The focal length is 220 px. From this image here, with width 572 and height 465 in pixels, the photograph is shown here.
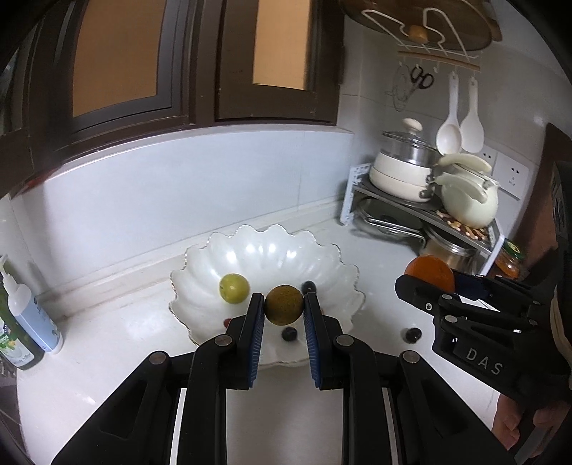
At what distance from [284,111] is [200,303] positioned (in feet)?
1.446

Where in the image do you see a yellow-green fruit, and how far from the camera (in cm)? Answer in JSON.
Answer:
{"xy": [233, 288], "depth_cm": 31.8}

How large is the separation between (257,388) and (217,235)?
26.9 centimetres

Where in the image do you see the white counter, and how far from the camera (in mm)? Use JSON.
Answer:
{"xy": [107, 343], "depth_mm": 240}

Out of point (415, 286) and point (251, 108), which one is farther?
point (251, 108)

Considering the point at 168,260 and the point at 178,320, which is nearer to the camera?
the point at 178,320

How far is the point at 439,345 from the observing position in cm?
7.7

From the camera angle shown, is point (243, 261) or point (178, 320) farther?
point (243, 261)

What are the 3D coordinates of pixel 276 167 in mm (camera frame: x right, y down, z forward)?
(-15, -156, 438)

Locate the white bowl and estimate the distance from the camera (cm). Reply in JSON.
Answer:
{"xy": [200, 261], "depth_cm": 35.5}

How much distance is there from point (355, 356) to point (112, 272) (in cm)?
41.8

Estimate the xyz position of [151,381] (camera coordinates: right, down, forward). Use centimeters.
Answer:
(-4.0, 4.2, 4.8)

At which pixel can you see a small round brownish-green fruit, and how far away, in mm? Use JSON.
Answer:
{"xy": [284, 305], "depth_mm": 109}

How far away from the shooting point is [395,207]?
23.64 inches

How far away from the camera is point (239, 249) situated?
0.410 metres

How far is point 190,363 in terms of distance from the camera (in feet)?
0.214

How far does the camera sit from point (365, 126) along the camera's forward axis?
0.533 m

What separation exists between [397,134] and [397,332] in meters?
0.415

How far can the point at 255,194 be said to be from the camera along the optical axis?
441 millimetres

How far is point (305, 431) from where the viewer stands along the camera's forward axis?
187 millimetres

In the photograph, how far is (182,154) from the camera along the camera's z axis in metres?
0.307
